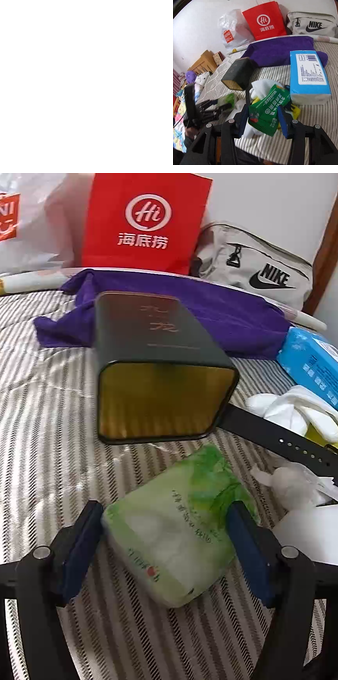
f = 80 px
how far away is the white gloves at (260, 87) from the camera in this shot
Approx. 18.7 centimeters.
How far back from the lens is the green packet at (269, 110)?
Approx. 11.4 centimeters.
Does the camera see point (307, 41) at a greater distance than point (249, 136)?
Yes.
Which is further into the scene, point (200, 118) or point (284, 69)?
Point (284, 69).
